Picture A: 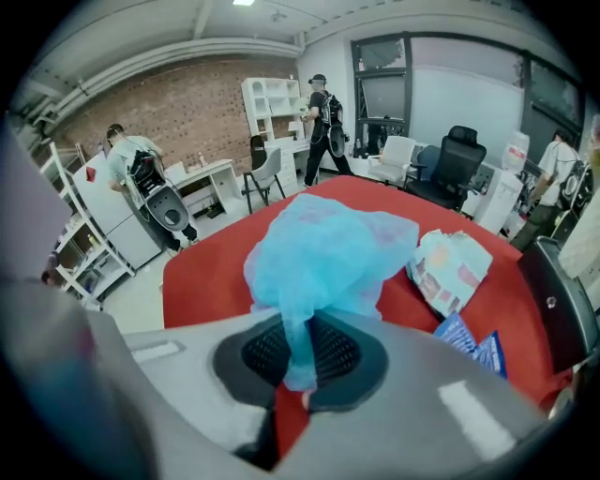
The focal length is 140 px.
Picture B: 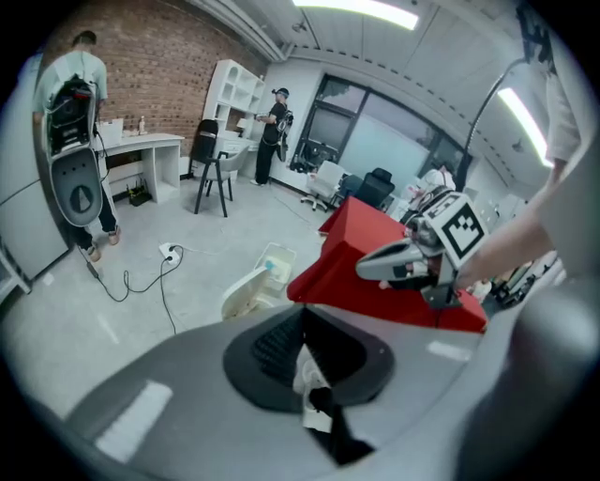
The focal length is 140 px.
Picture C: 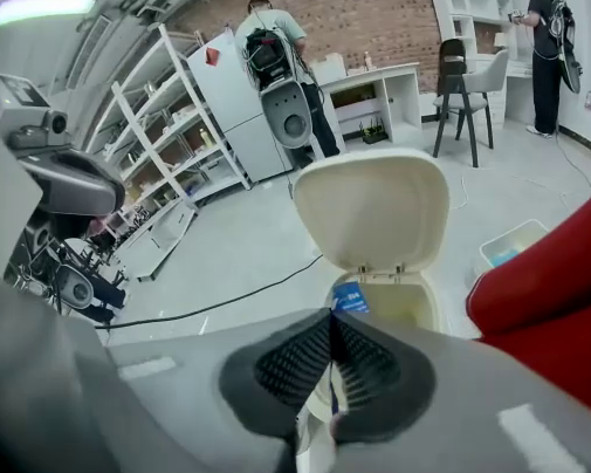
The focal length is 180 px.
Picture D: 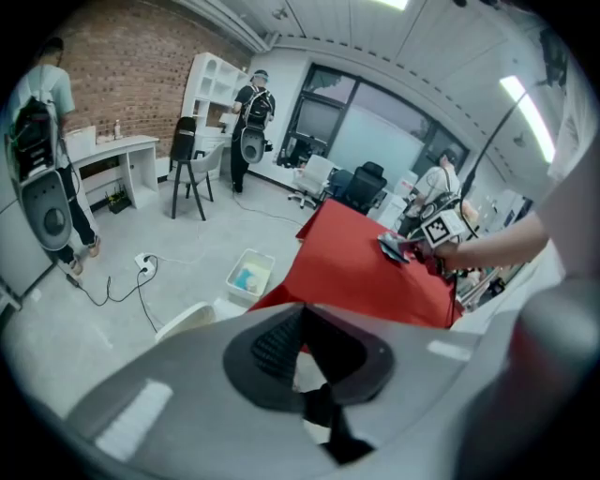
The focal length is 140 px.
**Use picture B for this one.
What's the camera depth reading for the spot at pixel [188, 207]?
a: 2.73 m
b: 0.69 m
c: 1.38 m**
c

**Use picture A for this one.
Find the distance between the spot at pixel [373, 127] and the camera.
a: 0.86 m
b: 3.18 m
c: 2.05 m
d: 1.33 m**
c

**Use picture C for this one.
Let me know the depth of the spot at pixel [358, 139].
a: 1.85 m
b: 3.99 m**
a

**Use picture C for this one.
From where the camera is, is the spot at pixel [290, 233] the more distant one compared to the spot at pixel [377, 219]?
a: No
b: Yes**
b

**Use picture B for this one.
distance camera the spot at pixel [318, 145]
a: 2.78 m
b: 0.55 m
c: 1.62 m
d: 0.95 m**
a

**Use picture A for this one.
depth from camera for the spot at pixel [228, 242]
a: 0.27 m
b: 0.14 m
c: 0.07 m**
a

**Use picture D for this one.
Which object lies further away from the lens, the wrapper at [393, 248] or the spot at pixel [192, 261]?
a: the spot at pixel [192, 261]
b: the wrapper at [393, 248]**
a

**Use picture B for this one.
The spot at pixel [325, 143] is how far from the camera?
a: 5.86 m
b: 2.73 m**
b

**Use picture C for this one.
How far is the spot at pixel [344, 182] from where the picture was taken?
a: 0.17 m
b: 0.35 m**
a

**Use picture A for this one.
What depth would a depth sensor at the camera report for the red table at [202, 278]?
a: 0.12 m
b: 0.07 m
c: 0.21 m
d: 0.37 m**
c

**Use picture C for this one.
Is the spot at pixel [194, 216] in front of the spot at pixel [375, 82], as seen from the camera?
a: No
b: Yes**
a

